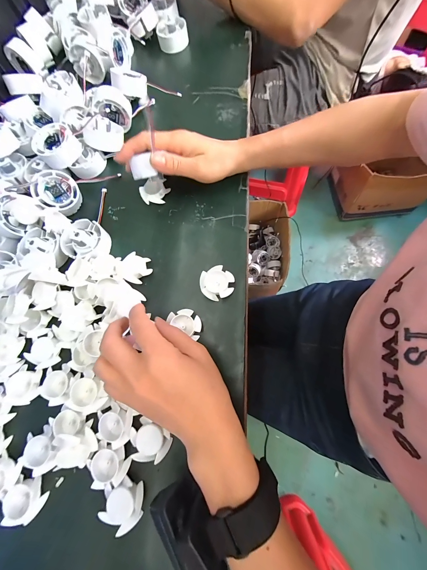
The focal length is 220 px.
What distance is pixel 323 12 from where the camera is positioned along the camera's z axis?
0.371m

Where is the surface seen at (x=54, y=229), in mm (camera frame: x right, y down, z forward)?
(-206, -72, 284)

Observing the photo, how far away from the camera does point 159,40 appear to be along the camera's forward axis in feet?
1.296

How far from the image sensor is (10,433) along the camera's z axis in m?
0.240

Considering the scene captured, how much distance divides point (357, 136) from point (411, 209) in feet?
3.436

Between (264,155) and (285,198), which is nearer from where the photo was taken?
(264,155)

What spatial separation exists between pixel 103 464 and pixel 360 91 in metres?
1.009

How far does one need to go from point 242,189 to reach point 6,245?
1.068 ft

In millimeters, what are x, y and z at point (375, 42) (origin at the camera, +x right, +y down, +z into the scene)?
(378, -564, 511)

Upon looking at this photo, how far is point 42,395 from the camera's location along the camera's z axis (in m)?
0.241

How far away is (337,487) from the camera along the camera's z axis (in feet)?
2.550

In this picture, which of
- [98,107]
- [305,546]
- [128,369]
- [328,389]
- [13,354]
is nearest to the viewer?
[128,369]

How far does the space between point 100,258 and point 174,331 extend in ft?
0.464

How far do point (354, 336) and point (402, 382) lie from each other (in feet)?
0.306

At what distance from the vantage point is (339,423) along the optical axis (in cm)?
35.2

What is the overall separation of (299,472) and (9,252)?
3.543 ft

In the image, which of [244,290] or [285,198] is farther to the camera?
[285,198]

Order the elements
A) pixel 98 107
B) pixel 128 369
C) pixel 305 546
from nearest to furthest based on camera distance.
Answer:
pixel 128 369
pixel 98 107
pixel 305 546

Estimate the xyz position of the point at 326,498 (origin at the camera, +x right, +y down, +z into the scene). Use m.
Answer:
(0.392, 0.743, 0.763)

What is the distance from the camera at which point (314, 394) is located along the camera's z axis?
0.382 m

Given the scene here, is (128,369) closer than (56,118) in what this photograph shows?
Yes

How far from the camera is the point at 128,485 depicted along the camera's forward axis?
20.6cm

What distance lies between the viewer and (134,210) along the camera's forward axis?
0.315m
